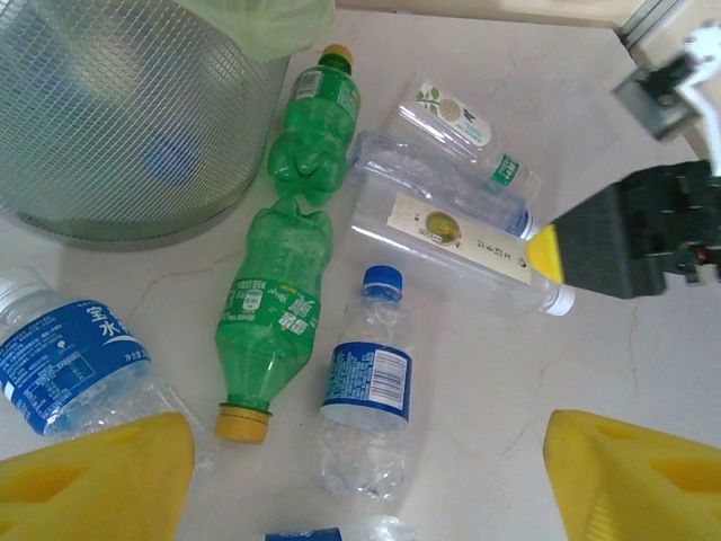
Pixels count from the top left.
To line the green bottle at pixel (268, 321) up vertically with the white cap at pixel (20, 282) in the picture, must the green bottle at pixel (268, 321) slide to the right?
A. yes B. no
B. no
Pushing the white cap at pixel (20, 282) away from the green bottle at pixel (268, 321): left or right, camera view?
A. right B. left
B. left
